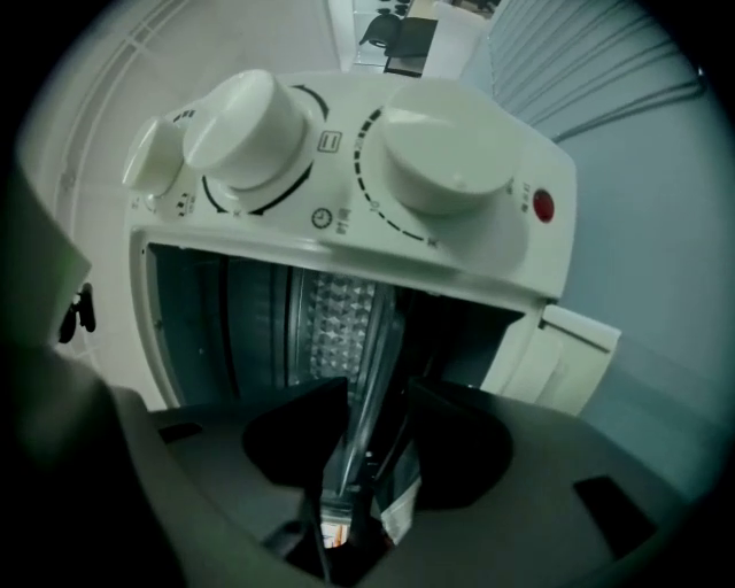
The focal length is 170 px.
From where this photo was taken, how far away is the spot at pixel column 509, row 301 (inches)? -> I'd say 2.3 in.
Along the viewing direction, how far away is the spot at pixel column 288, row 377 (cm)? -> Somewhere near 33.0 cm.
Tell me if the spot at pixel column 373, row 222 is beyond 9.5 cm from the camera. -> No.
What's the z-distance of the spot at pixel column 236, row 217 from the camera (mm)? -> About 50 mm from the camera.
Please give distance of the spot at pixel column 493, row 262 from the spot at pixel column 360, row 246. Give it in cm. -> My estimate is 4.5 cm.
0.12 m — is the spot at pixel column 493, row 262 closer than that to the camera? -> Yes.
